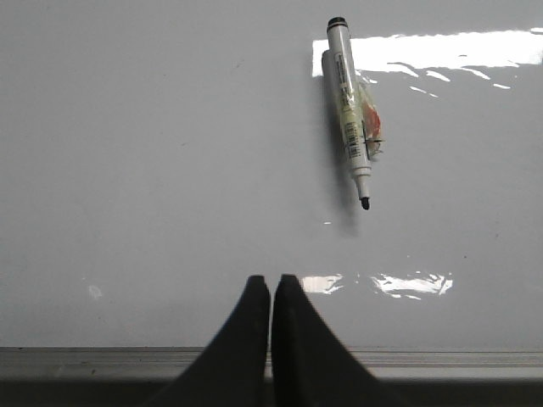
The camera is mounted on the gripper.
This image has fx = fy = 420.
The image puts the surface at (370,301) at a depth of 26.4 cm.
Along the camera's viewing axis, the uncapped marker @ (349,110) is 27.6 cm out.
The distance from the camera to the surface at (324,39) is 31.5 cm.
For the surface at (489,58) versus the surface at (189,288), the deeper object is the surface at (489,58).
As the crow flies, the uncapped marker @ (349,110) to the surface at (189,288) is 15.5 cm.
